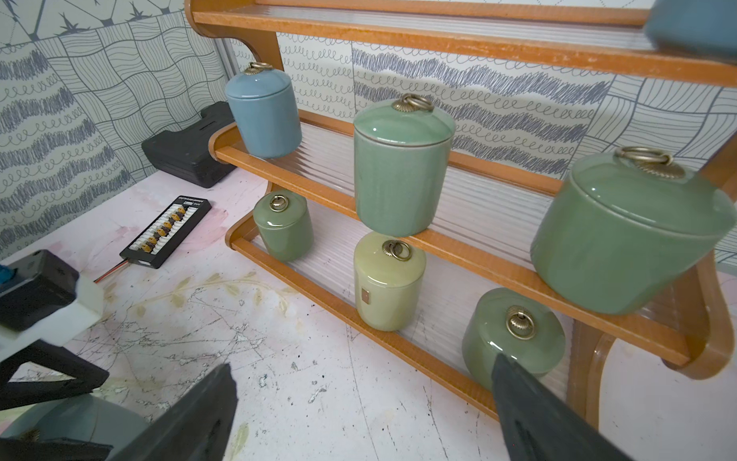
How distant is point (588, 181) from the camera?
16.4 cm

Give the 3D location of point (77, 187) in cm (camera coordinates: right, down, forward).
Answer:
(-59.8, -8.3, 53.1)

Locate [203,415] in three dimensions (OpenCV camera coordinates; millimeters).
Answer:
(-48, 50, 78)

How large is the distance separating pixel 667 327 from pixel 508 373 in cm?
18.1

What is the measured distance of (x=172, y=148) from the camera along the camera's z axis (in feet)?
1.774

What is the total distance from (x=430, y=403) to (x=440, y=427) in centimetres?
2.1

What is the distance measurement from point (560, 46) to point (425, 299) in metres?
0.292

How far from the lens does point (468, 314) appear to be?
1.176 feet

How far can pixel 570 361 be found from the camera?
0.319 metres

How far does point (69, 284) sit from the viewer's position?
0.526 ft

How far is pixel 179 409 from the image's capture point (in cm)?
7.3

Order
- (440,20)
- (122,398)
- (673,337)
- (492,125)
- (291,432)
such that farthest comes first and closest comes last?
(492,125) > (122,398) > (291,432) > (440,20) > (673,337)

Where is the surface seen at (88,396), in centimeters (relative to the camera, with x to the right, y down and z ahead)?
(-24.3, 13.4, 22.9)

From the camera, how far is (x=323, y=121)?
39.3 cm

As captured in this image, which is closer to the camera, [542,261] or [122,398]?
[542,261]

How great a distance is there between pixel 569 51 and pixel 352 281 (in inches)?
12.77

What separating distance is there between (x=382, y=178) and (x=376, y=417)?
0.784 ft

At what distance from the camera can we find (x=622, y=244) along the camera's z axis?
0.501 ft

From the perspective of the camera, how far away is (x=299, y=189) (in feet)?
0.955

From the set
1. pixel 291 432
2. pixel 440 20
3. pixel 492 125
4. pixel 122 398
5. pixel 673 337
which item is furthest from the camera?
pixel 492 125

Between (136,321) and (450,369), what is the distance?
419 mm

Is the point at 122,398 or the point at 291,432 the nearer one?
the point at 291,432

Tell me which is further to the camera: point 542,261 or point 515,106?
point 515,106
